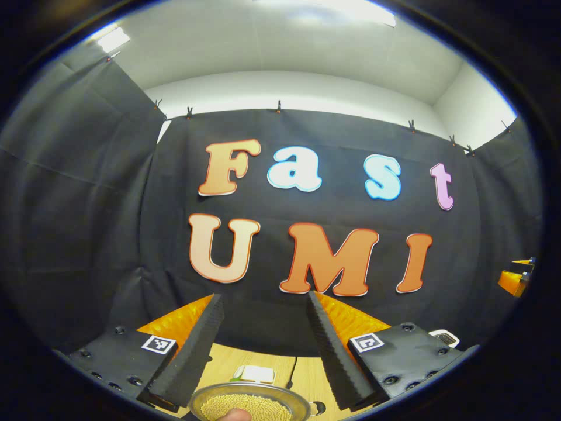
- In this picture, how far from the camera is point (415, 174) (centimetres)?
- approximately 56.5cm
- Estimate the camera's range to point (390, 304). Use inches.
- approximately 21.5in
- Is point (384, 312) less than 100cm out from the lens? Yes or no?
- yes
